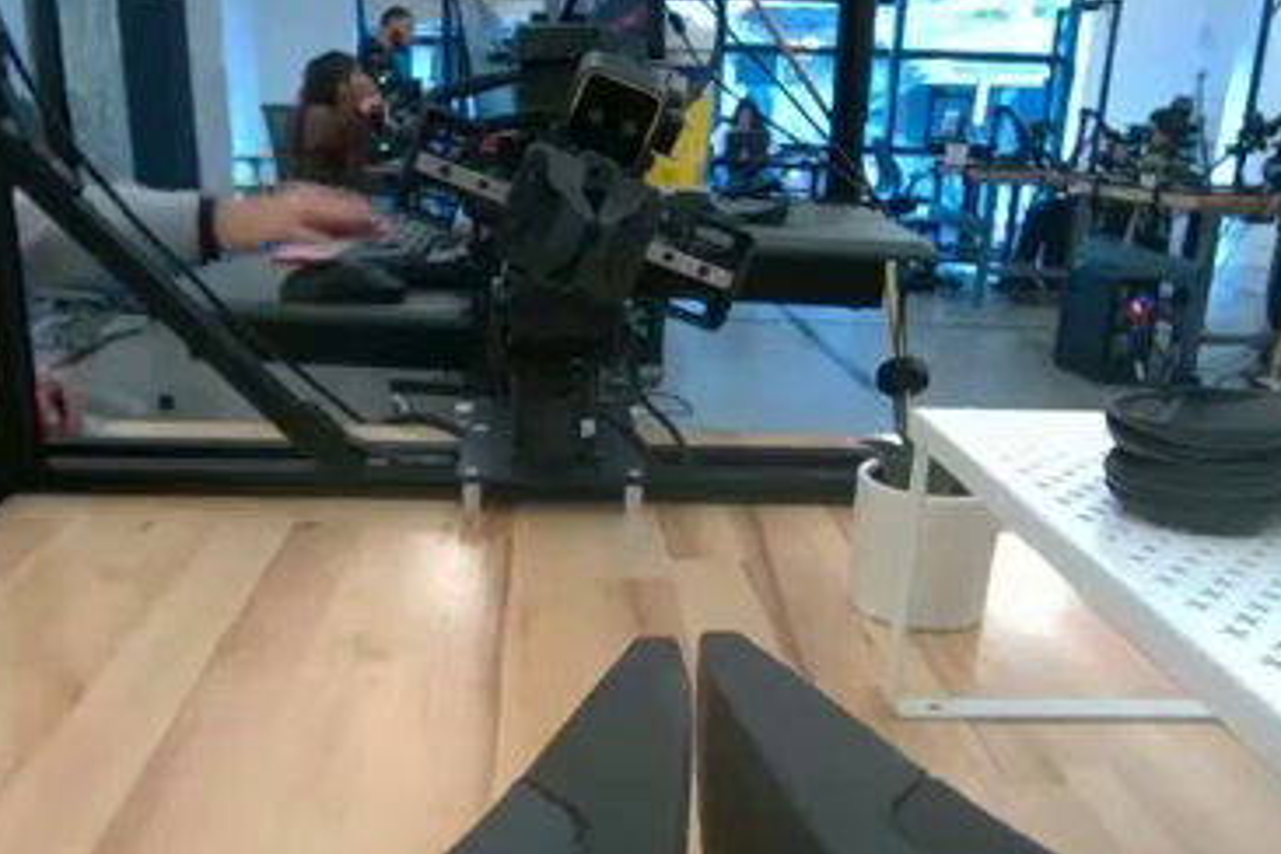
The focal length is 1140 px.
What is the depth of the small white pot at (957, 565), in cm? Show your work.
Physical span ≈ 7.2 cm
Edges: (850, 536), (991, 563)
Span in the image = √((991 − 850)² + (563 − 536)²) = 144 px
Distance from the camera = focal length × physical span / span in the image = 1140 × 7.2 / 144 = 57.0 cm
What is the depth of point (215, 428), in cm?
84.9
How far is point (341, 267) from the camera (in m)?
1.126
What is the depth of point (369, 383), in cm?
106.7
